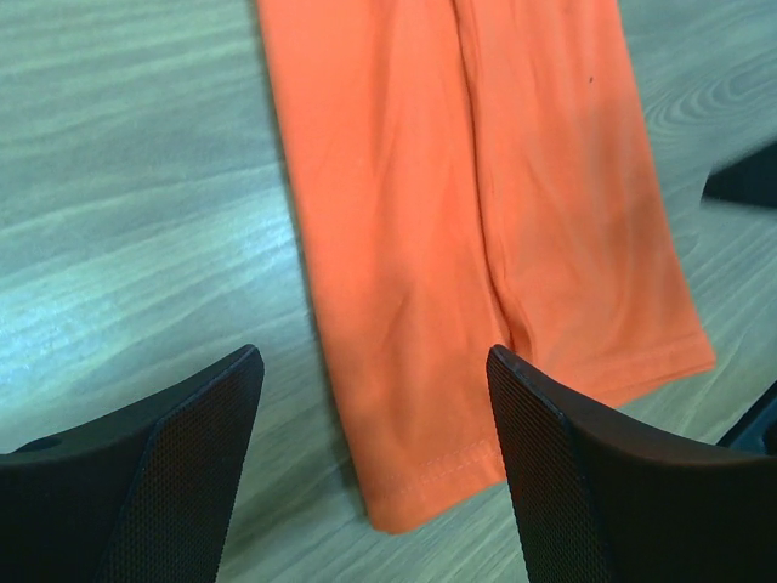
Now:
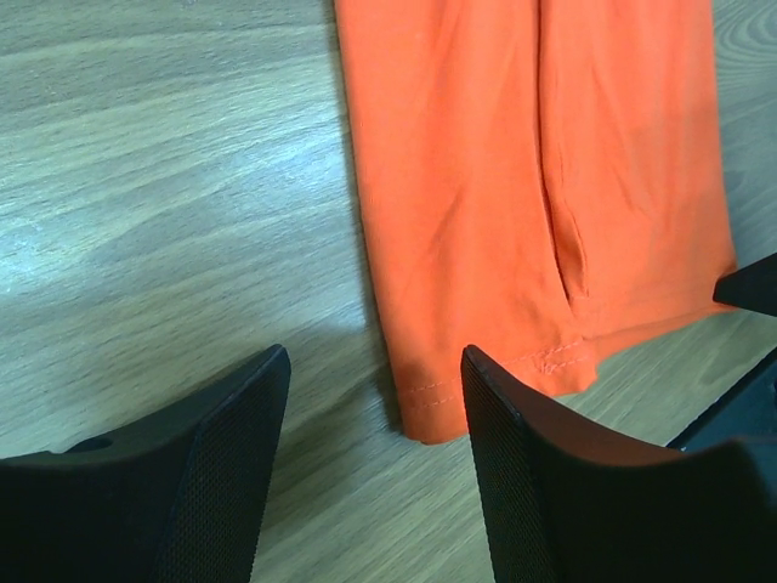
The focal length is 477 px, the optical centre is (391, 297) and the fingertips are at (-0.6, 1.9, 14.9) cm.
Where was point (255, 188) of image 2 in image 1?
[219, 311]
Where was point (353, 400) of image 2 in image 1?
[320, 496]
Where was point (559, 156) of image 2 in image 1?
[501, 248]
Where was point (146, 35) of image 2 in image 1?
[120, 195]
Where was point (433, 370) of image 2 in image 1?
[395, 462]
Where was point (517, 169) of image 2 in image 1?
[462, 265]
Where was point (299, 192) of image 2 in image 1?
[259, 310]
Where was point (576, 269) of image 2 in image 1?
[525, 349]
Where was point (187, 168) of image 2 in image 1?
[157, 301]
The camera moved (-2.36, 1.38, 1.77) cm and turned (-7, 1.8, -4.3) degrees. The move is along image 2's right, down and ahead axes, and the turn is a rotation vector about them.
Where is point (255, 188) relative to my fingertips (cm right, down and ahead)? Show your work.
In image 1: (219, 311)
Lens distortion: small
Without the rotation = (219, 311) rotated by (7, -1.8, 4.3) degrees = (202, 239)
Disparity in x = 202 - 255 = -53 px
Pixels from centre = 202 - 391 = -189 px
Depth = (focal length * move right - pixels from centre * move ahead) / disparity = (477 * (-2.36) - (-189) * 1.77) / (-53) = (-1125.72 - (-334.53)) / (-53) = -791.19 / (-53) = 14.9 cm
Right of the camera = (x - centre x) * depth / focal length = (255 - 391) * 14.9 / 477 = -4.2 cm
Down from the camera = (y - centre y) * depth / focal length = (188 - 297) * 14.9 / 477 = -3.4 cm
From the fingertips = (right, down, depth) - fingertips = (-4.2, -3.4, 14.9) - (-0.6, 1.9, 14.9) = (-3.6, -5.3, 0.0) cm
Between the fingers? no
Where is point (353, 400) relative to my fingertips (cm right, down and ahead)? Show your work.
In image 1: (320, 496)
Lens distortion: small
Without the rotation = (320, 496) rotated by (7, -1.8, 4.3) degrees = (296, 425)
Disparity in x = 296 - 353 = -57 px
Pixels from centre = 296 - 391 = -95 px
Depth = (focal length * move right - pixels from centre * move ahead) / disparity = (477 * (-2.36) - (-95) * 1.77) / (-57) = (-1125.72 - (-168.15)) / (-57) = -957.57 / (-57) = 16.8 cm
Right of the camera = (x - centre x) * depth / focal length = (353 - 391) * 16.8 / 477 = -1.3 cm
Down from the camera = (y - centre y) * depth / focal length = (400 - 297) * 16.8 / 477 = 3.6 cm
From the fingertips = (right, down, depth) - fingertips = (-1.3, 3.6, 16.8) - (-0.6, 1.9, 14.9) = (-0.7, 1.7, 1.9) cm
Between the fingers? no
